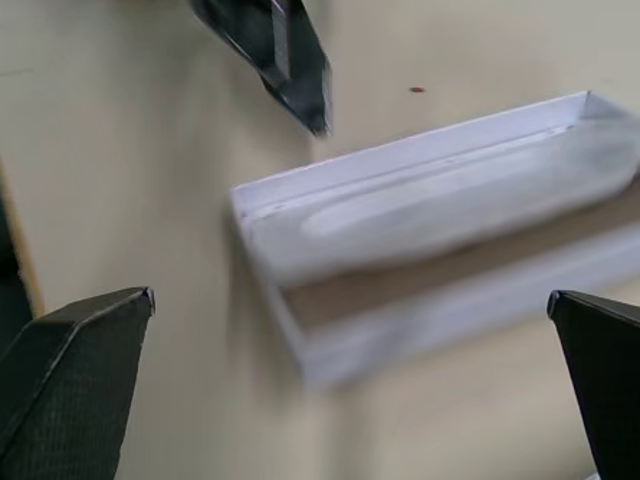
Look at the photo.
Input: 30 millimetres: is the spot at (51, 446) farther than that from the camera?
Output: yes
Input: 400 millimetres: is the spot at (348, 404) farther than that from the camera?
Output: no
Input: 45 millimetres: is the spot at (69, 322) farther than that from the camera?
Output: yes
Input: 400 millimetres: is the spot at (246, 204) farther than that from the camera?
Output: no
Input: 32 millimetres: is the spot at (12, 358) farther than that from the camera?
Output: yes
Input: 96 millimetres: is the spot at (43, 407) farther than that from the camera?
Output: no
